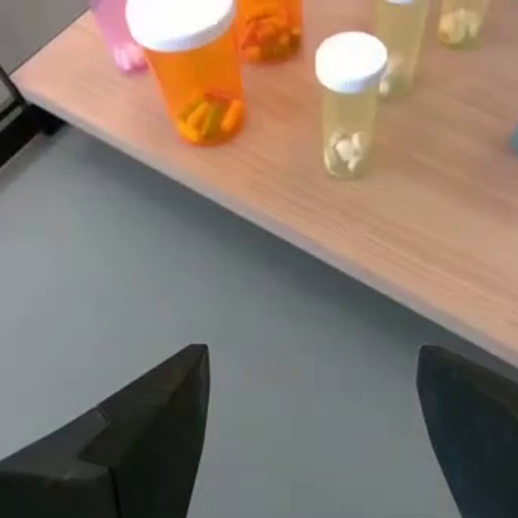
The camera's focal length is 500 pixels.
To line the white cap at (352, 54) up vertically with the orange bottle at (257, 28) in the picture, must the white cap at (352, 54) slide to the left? Yes
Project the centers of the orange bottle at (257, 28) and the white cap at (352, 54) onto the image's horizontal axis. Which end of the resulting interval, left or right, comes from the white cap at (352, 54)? Right
